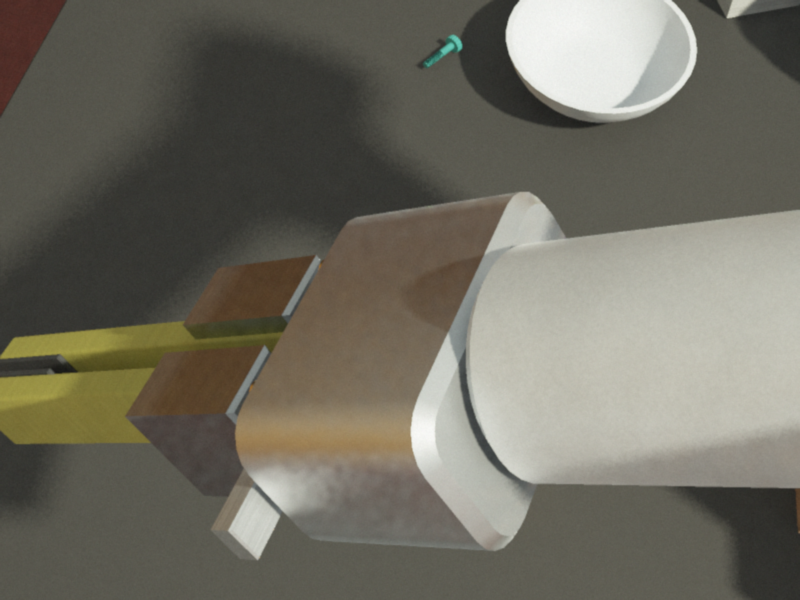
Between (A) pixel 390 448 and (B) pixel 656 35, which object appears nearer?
(A) pixel 390 448

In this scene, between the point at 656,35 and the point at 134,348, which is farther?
the point at 656,35

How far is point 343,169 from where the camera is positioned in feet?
2.06

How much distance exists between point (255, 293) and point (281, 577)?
0.27 m

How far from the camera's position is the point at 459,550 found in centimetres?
52.1

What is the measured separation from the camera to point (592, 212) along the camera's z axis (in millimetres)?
616

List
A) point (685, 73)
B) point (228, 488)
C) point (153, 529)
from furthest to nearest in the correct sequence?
point (685, 73) → point (153, 529) → point (228, 488)

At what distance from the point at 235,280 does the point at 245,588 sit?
0.26 metres

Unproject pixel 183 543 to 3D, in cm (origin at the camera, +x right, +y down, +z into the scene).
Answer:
(-9.3, 10.4, 52.1)

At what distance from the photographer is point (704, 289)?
189 millimetres

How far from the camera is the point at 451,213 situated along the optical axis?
0.25 metres

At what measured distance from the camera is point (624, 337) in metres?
0.20

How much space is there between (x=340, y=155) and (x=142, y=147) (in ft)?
0.34

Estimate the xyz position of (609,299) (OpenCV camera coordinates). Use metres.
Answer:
(0.034, 0.000, 0.199)

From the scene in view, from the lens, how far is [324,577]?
0.51m

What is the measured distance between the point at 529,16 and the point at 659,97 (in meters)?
0.09

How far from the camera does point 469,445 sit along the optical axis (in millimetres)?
216

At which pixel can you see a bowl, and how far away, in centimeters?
[601,55], 66.7 centimeters
